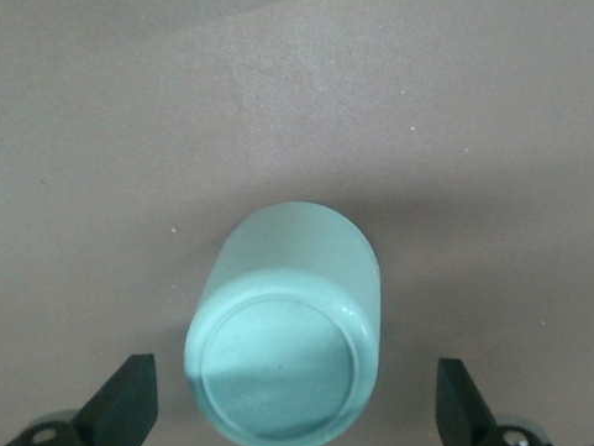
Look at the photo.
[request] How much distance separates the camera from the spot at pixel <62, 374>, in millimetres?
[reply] approx. 236 millimetres
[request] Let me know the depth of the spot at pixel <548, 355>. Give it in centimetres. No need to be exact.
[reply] approx. 21 centimetres
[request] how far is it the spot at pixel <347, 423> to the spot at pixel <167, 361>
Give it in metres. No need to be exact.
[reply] approx. 0.12 metres
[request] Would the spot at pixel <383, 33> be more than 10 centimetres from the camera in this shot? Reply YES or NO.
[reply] YES
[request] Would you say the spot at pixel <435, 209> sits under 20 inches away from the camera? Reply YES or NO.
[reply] YES
